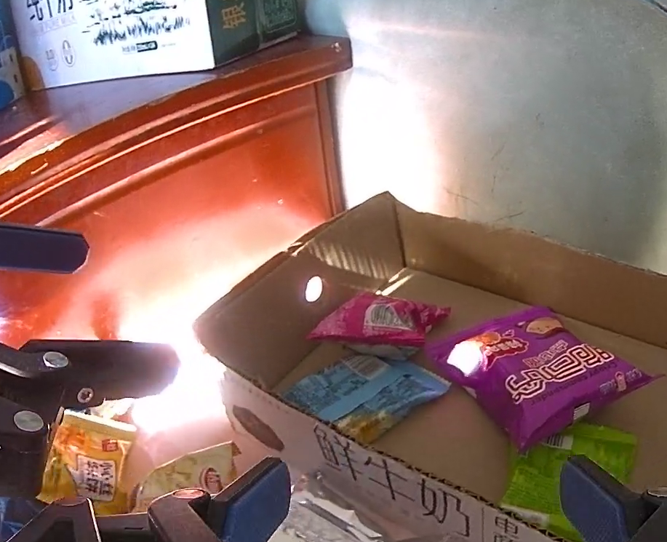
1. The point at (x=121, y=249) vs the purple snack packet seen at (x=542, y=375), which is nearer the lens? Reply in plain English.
Comparing the point at (x=121, y=249) with the purple snack packet seen at (x=542, y=375), the nearer to the camera is the purple snack packet seen at (x=542, y=375).
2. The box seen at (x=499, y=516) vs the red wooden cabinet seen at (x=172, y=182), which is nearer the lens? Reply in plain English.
Comparing the box seen at (x=499, y=516) with the red wooden cabinet seen at (x=172, y=182), the nearer to the camera is the box.
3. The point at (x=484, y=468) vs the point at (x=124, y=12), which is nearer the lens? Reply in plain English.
Comparing the point at (x=484, y=468) with the point at (x=124, y=12), the nearer to the camera is the point at (x=484, y=468).
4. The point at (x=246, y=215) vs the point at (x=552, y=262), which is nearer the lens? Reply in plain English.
Comparing the point at (x=246, y=215) with the point at (x=552, y=262), the nearer to the camera is the point at (x=552, y=262).
